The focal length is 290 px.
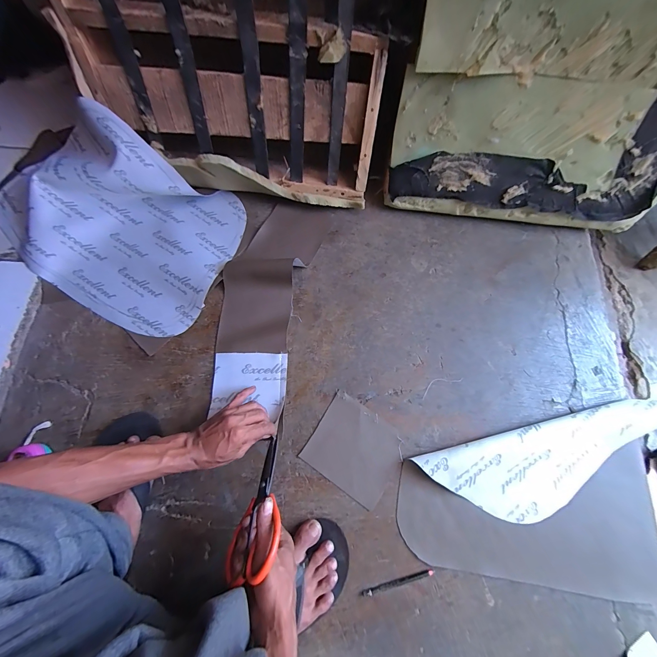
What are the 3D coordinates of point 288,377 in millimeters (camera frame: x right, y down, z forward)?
(-78, 95, 562)

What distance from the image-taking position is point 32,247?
59.4cm

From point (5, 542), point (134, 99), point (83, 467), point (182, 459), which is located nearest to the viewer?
point (5, 542)

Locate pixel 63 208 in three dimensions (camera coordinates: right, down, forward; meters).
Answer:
(-0.558, -0.253, 0.607)

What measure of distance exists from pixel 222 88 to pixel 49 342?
1.952ft

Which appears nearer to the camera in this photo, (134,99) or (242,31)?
(242,31)

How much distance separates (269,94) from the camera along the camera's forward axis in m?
0.538

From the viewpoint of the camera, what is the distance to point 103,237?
63.5 centimetres

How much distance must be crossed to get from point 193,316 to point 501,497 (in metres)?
0.669

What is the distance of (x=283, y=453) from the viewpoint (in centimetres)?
52.2

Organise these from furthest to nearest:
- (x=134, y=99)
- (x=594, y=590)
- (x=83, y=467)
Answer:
(x=134, y=99), (x=594, y=590), (x=83, y=467)

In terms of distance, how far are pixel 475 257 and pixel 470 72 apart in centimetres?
33.1

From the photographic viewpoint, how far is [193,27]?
0.477 m

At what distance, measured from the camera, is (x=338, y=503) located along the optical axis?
1.647 ft

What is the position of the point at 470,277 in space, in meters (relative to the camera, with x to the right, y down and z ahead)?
(0.316, -0.113, 0.642)

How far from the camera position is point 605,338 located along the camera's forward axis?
0.612 meters

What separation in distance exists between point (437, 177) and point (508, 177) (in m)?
0.140

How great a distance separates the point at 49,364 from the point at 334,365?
0.555m

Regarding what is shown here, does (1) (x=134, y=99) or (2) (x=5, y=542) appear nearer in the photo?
(2) (x=5, y=542)

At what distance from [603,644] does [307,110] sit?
40.45 inches

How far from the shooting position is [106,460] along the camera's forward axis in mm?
371

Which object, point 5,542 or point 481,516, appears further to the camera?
point 481,516

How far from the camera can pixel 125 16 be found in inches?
18.32
